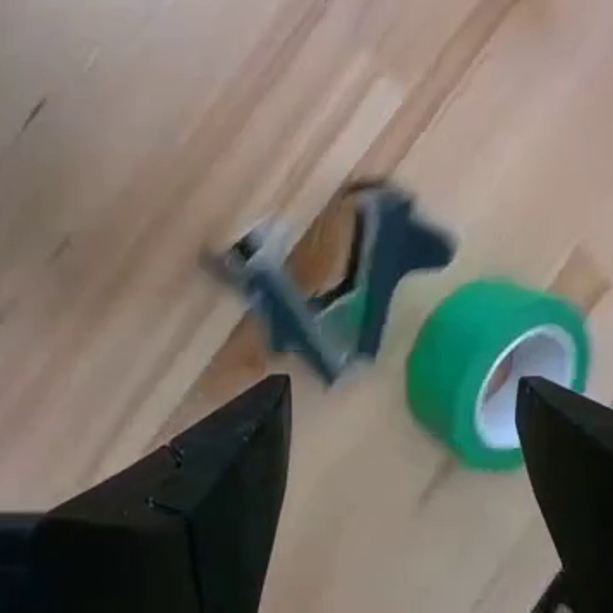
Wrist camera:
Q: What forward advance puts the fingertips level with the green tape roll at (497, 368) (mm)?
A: 66 millimetres
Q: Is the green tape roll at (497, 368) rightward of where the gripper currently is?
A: yes
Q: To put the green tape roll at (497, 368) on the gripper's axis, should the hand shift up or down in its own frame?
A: down
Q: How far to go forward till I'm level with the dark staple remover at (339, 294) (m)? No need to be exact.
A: 0.04 metres
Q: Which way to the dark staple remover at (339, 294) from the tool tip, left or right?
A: left
